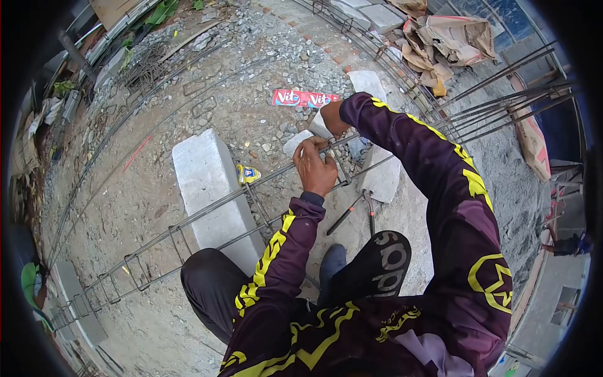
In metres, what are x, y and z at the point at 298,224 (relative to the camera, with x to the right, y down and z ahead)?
(-0.010, 0.060, 0.373)

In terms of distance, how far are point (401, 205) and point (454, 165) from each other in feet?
1.73

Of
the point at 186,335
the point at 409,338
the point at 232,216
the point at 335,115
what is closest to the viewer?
the point at 409,338

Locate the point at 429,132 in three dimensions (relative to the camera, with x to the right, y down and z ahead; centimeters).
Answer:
(19.6, -9.6, 24.5)

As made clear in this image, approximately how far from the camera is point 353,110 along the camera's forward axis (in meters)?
0.31

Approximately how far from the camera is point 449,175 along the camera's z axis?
0.723 feet

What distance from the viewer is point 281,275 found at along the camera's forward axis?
1.072 feet

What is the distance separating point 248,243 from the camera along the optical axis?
469mm

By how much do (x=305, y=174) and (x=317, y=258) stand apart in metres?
0.39

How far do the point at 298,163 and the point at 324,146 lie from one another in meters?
0.08

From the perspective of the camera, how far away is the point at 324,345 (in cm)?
20.6

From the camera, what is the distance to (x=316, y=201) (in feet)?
1.30

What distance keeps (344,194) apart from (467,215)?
1.754ft

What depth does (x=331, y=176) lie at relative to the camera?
1.289 ft

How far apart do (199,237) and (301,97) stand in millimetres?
627

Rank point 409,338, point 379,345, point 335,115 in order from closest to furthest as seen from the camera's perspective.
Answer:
point 409,338 < point 379,345 < point 335,115

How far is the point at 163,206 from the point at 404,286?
112.4 cm

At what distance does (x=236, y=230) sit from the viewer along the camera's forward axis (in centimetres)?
47.2

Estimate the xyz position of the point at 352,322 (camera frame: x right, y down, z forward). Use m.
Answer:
(0.077, 0.204, 0.250)

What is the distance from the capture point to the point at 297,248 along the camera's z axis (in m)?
0.36

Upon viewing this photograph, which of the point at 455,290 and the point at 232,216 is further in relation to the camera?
the point at 232,216

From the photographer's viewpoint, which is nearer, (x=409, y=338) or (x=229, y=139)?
(x=409, y=338)

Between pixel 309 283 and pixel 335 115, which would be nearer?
pixel 335 115
